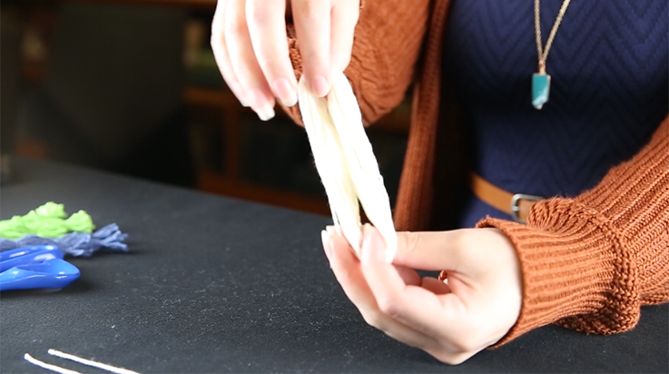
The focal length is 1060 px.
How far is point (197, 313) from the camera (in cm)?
70.6
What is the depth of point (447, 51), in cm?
92.2
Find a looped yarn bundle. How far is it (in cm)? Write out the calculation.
Pixel: (347, 162)
Edge pixels: (303, 78), (388, 261)
Size in the image = sqrt((388 - 303)**2 + (261 - 78)**2) = 202 px
Real size ~ 12.5 cm
Distance from the camera = focal length * real size / size in the image = 1060 * 12.5 / 202 = 65.6 cm
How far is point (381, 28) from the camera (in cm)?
88.4
